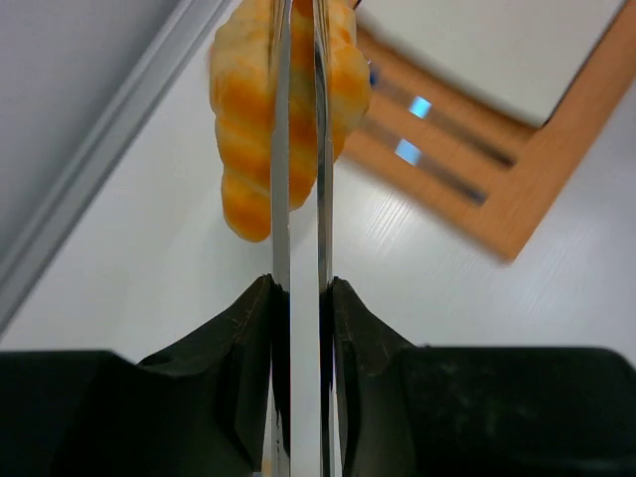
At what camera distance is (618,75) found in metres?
0.368

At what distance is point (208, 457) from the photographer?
0.067 m

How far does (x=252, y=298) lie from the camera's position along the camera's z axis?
120 mm

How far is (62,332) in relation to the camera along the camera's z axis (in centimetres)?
39.4

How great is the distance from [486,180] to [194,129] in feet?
0.972

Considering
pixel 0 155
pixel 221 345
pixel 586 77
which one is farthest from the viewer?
pixel 586 77

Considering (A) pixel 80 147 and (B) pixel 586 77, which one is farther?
(A) pixel 80 147

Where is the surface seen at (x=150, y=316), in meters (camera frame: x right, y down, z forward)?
(-0.173, 0.078, 0.391)

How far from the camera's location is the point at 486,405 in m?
0.030

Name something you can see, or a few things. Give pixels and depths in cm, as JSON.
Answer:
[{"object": "golden-brown croissant", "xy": [243, 109], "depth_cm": 15.5}, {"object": "orange mat", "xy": [517, 199], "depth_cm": 37.5}]

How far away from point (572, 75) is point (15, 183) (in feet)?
1.773

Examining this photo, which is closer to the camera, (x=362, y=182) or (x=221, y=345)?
(x=221, y=345)

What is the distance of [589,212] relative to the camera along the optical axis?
1.242 feet

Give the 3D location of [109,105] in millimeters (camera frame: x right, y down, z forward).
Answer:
(-220, -138, 400)

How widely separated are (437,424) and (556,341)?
0.418m

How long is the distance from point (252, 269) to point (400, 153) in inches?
7.35

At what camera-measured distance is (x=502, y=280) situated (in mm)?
380

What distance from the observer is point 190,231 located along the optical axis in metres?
0.393
